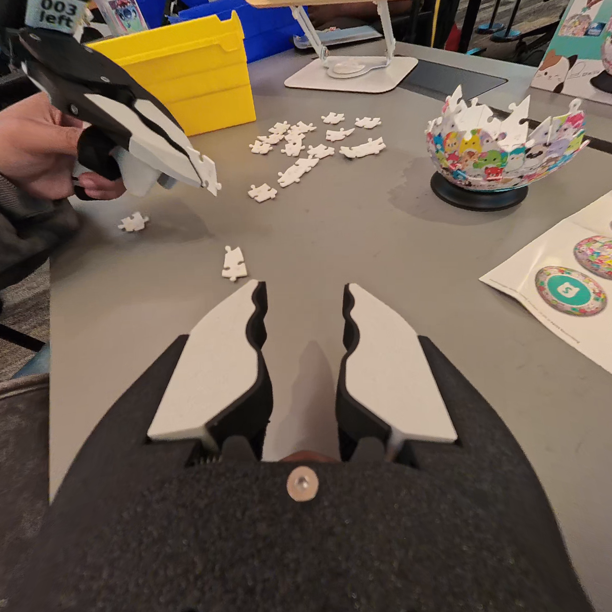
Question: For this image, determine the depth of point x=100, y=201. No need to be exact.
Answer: 35 cm

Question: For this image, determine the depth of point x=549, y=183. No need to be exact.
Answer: 26 cm

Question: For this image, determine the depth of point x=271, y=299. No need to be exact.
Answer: 23 cm

